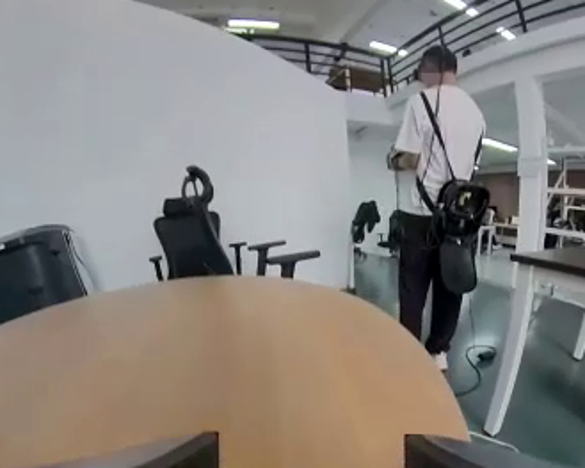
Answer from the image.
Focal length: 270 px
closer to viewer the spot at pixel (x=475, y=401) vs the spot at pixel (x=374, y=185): The spot at pixel (x=475, y=401).
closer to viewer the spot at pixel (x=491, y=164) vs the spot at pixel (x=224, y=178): The spot at pixel (x=224, y=178).
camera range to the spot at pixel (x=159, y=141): 2.1 meters.
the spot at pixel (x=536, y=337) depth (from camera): 1.6 meters.
